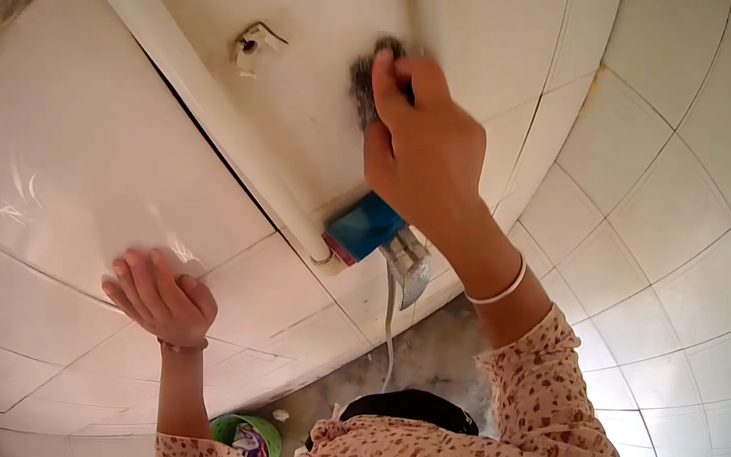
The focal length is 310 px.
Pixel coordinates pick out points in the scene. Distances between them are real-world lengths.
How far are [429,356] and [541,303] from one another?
119.4 cm

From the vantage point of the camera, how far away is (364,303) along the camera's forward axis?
2.192 ft

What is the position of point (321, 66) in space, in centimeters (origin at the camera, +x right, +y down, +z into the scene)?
(-2.8, -11.0, 19.1)

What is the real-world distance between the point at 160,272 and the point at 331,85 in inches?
8.47

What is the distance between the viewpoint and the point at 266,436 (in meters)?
1.042

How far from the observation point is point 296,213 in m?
0.285

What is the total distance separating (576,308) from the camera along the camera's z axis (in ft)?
2.558

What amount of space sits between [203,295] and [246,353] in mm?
335

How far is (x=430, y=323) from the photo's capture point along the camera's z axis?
4.615ft

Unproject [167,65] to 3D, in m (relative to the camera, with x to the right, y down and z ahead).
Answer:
(-0.097, -0.083, 0.117)

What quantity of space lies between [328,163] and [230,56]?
0.140 meters

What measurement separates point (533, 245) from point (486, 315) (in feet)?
2.428

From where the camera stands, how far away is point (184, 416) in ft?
0.896

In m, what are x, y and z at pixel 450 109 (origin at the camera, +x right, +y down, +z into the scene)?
(0.055, -0.075, 0.182)

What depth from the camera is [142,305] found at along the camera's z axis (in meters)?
0.236

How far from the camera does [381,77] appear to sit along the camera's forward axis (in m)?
0.200

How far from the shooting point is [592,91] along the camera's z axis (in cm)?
44.3
